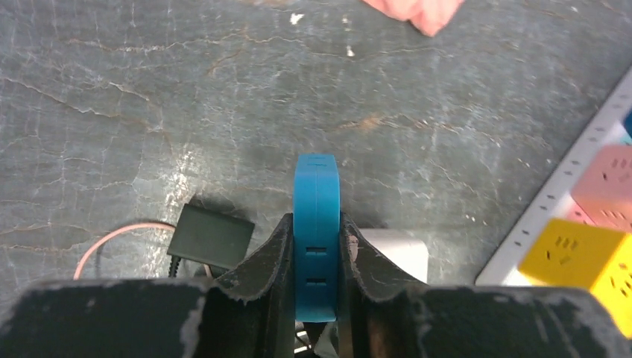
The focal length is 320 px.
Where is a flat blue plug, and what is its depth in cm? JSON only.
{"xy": [316, 187], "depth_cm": 11.3}
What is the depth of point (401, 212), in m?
0.274
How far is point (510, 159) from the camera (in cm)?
29.9
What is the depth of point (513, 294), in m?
0.034
